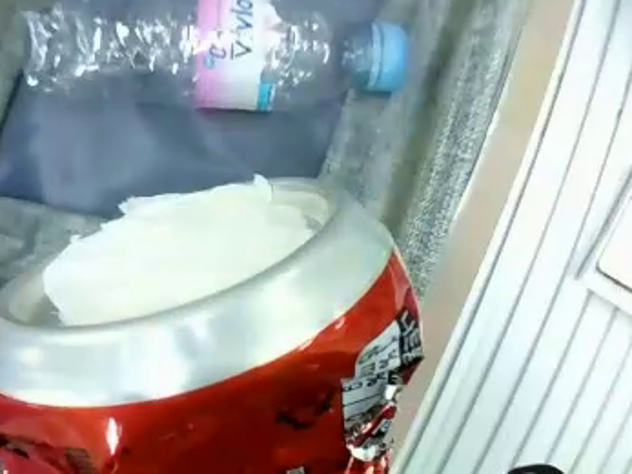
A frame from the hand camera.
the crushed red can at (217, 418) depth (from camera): 0.088 metres
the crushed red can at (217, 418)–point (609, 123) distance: 0.493 metres
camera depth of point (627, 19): 0.488 metres
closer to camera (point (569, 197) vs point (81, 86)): Point (81, 86)
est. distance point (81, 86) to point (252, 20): 0.082 metres
